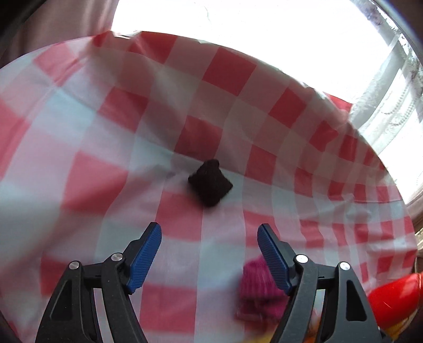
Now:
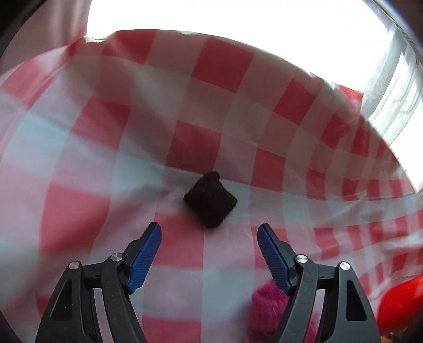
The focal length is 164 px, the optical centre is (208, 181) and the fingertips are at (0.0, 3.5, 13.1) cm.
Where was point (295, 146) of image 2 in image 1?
[286, 146]
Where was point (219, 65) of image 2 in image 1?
[226, 72]
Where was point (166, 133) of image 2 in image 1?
[177, 124]
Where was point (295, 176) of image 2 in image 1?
[284, 172]
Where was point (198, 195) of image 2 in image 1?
[201, 177]
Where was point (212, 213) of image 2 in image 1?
[211, 193]
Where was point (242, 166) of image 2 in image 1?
[238, 158]
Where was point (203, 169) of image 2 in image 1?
[205, 157]
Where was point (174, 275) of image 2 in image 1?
[175, 245]
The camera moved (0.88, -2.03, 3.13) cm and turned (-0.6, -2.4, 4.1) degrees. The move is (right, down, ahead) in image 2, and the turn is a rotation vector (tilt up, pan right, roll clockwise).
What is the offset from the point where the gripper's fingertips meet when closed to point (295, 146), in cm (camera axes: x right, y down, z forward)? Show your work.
In image 1: (286, 146)
Lens distortion: too large to triangulate
Depth by eye ≈ 22.0 cm
Right of the camera ≈ 13.2 cm
Down from the camera ≈ -5.4 cm
Offset = (right, down, depth) - fingertips = (13.2, -5.4, 22.0) - (0.0, 3.5, 13.1) = (13.2, -8.9, 8.9) cm
Between the fingers? no
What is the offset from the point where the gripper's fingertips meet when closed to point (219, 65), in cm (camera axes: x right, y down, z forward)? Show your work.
In image 1: (226, 72)
Lens distortion: too large to triangulate
Depth by eye ≈ 14.7 cm
Right of the camera ≈ 1.2 cm
Down from the camera ≈ -12.9 cm
Offset = (right, down, depth) - fingertips = (1.2, -12.9, 14.7) - (0.0, 3.5, 13.1) = (1.2, -16.4, 1.6) cm
Between the fingers? no
